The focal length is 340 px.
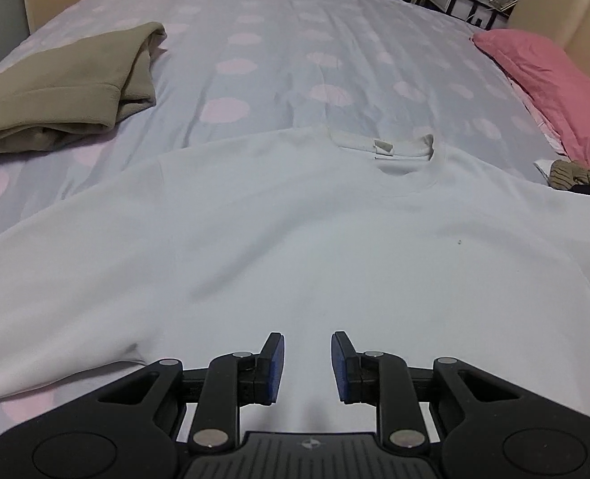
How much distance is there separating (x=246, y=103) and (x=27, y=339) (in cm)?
41.2

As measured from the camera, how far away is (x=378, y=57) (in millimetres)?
658

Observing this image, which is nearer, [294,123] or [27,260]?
[27,260]

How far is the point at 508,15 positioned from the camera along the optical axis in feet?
4.092

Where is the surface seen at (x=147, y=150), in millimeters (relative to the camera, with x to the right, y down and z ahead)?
(-182, -112, 372)

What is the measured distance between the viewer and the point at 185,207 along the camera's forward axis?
1.081ft

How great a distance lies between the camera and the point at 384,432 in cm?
5.9

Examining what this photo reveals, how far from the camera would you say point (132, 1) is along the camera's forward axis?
30.12 inches

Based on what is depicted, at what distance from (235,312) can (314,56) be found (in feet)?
1.785

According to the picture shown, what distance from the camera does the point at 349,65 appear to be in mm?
598

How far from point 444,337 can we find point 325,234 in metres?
0.156

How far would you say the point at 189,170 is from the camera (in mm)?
358

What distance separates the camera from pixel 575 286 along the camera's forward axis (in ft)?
1.080

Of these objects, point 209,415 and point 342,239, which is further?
point 342,239

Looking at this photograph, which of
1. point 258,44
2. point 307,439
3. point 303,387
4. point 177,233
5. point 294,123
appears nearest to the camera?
point 307,439

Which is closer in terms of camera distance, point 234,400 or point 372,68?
point 234,400

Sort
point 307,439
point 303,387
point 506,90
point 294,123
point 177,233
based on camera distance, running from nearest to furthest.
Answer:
point 307,439 < point 303,387 < point 177,233 < point 294,123 < point 506,90

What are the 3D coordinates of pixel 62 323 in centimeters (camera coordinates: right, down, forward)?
(-21.3, 7.3, 24.2)

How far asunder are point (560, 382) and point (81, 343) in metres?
0.490

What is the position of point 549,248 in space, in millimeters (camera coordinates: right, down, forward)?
(355, 8, 365)

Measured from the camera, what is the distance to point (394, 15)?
951 millimetres

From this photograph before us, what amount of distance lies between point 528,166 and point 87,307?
729 millimetres

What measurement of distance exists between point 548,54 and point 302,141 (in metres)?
0.985
